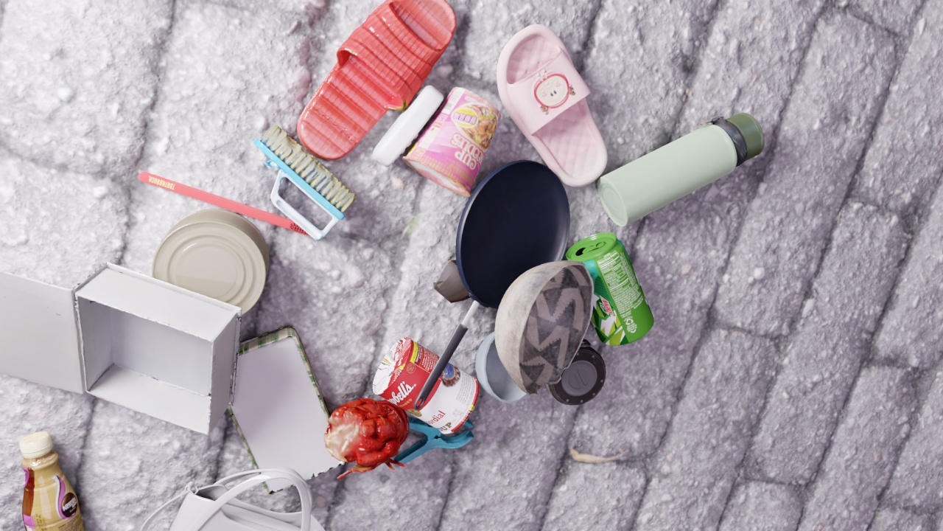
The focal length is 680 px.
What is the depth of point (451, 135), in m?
0.793
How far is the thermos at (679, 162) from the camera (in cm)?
93.6
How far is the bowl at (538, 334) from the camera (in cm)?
87.4
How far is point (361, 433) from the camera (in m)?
0.832
